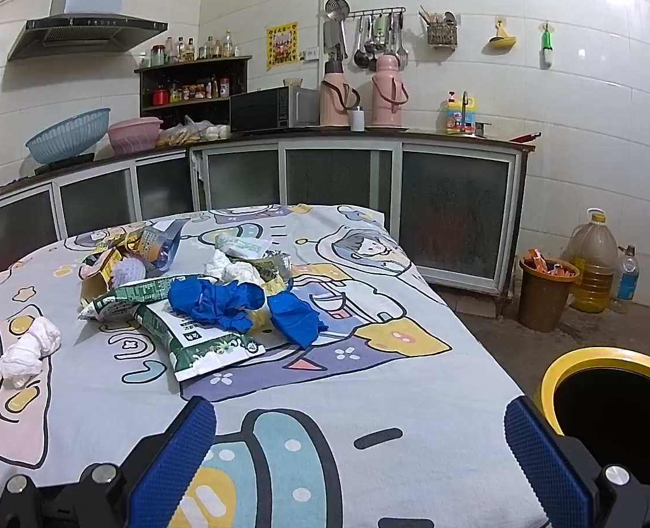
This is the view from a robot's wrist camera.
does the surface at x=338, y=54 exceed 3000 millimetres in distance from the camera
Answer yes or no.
no
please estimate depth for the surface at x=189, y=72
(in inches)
89.0 inches
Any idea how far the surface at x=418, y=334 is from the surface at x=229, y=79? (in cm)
258.1 centimetres
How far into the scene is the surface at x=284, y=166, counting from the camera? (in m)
1.668 metres
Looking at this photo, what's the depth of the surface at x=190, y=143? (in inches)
76.4 inches
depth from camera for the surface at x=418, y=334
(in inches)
13.3 inches
